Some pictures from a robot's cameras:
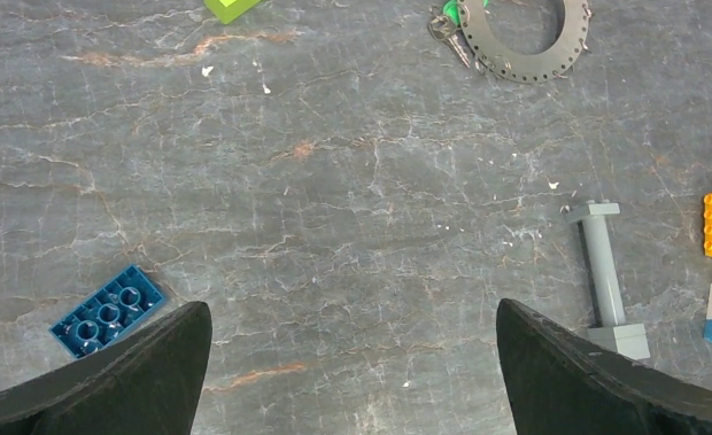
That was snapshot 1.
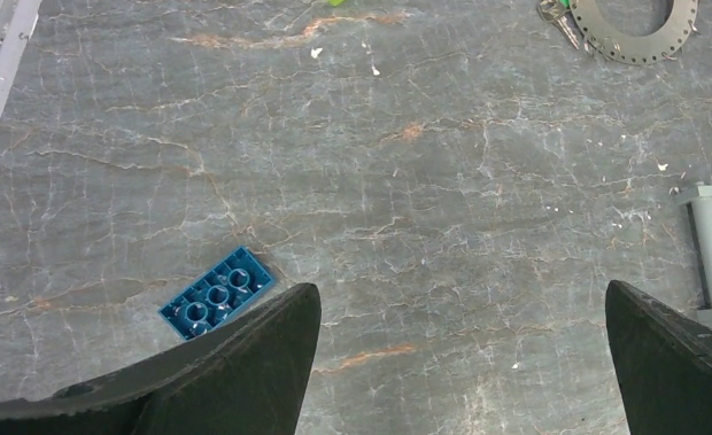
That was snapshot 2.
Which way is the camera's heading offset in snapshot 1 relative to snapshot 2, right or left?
right
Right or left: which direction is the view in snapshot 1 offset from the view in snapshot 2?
right
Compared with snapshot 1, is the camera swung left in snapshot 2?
yes
